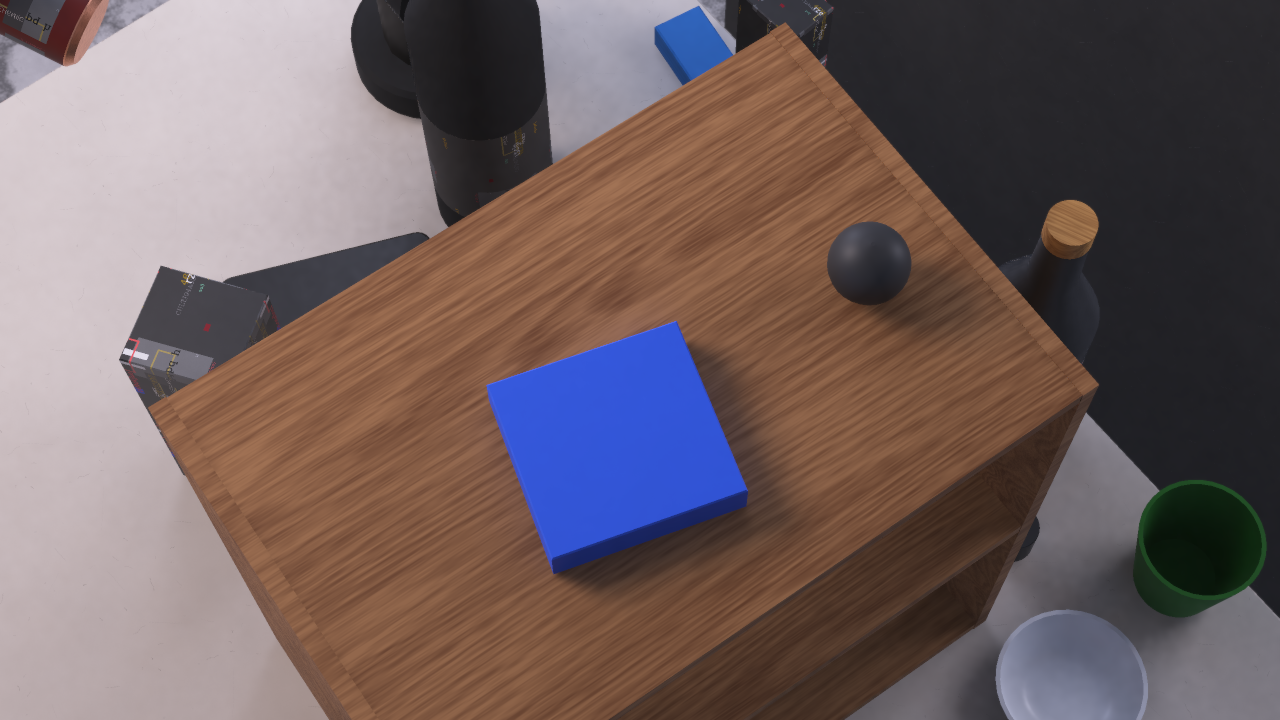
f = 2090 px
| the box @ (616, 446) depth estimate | 3 feet. |
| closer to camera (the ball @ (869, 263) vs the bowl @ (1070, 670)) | The ball. |
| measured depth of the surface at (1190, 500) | 5 feet. |
